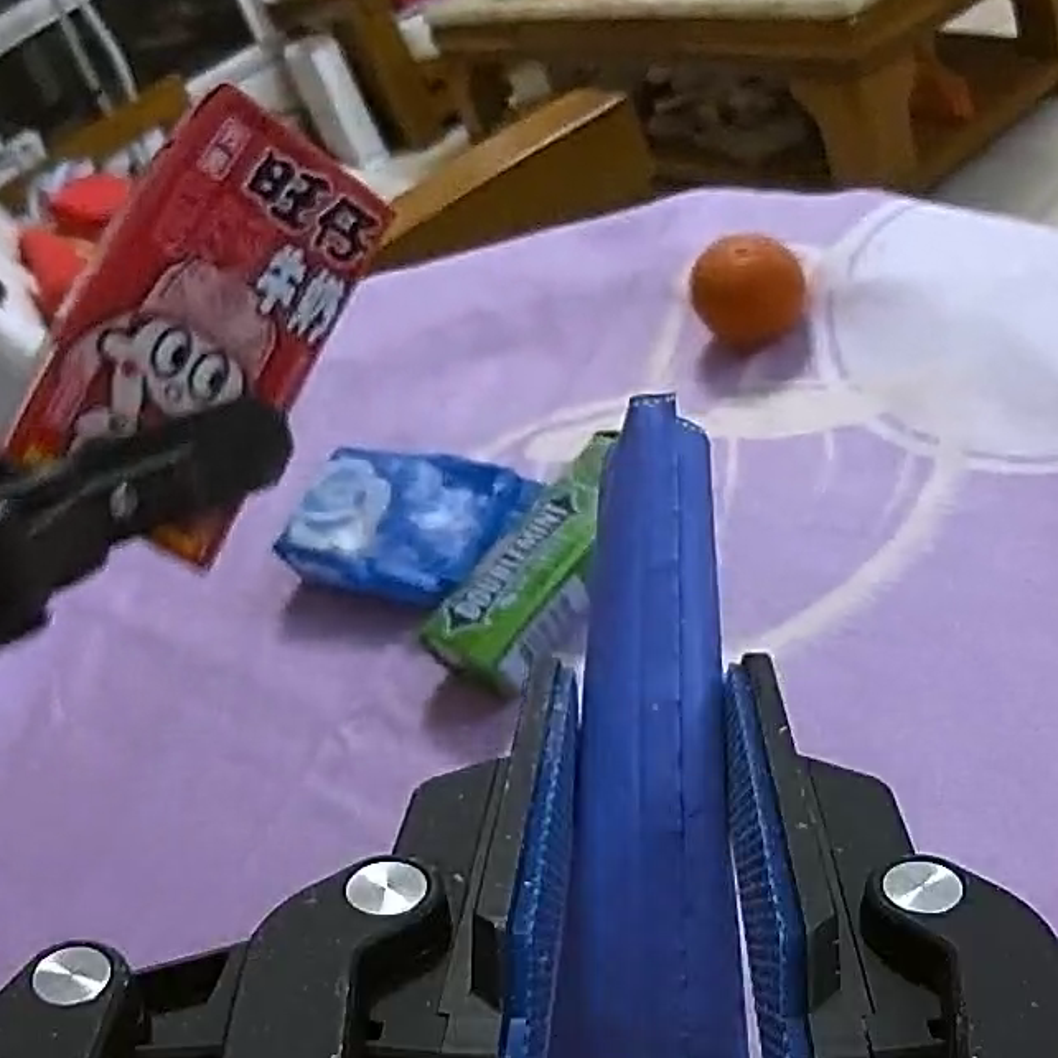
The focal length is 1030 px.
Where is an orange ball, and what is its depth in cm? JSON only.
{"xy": [753, 285], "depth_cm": 33.3}
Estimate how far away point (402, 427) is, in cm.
37.8
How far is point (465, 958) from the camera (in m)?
0.084
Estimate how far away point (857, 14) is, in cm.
153.6
